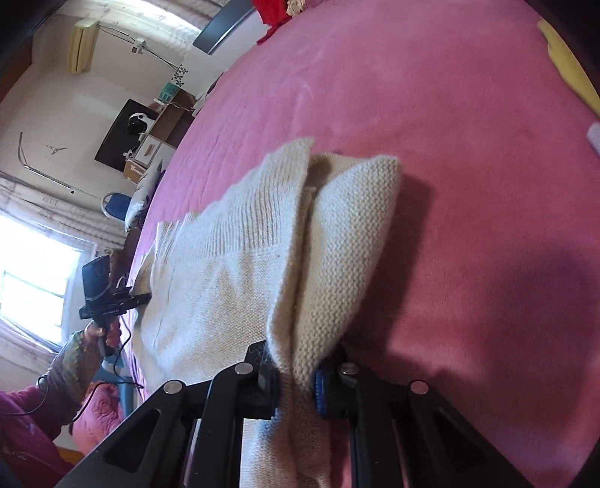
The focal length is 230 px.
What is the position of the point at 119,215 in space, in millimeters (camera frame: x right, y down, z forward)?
(-1239, -312, 1257)

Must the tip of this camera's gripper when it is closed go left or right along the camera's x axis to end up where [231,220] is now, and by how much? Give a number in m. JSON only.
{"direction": "left", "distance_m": 0.055}

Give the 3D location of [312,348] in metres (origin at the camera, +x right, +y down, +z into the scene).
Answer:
(0.008, 0.037, 0.091)

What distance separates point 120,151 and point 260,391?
2350mm

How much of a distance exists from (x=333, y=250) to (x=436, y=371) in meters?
0.076

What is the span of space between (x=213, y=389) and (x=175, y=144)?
7.188 ft

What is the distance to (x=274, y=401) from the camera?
0.239 ft

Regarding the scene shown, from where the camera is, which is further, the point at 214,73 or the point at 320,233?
the point at 214,73

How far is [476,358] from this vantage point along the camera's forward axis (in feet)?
0.228

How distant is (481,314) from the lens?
2.89 inches

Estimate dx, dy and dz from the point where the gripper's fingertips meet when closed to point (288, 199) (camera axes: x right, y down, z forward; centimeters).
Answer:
(-0.5, -7.6, 1.5)

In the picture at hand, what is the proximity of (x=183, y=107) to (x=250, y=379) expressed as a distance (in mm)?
2321

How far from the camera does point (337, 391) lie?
74 millimetres

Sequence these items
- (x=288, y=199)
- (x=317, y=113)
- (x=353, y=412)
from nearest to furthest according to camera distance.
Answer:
(x=353, y=412), (x=288, y=199), (x=317, y=113)

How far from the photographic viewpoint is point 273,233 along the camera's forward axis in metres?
0.151

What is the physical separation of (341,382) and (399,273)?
0.199 feet

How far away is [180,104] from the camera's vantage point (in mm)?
1562

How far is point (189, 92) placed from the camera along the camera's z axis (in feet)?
4.881

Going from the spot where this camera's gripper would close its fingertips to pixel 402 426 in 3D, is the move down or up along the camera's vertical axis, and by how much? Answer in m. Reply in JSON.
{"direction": "down", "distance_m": 0.023}

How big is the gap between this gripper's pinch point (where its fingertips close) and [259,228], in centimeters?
7.3

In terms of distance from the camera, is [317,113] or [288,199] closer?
[288,199]

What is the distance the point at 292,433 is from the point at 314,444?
0.047ft

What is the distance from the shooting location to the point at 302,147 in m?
0.158

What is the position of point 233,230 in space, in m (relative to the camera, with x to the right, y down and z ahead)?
(-0.052, -0.024, 0.188)

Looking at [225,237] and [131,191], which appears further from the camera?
[131,191]

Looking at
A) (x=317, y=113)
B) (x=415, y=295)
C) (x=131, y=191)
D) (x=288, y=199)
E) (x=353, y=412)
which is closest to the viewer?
(x=353, y=412)

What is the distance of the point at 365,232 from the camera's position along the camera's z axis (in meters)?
0.098
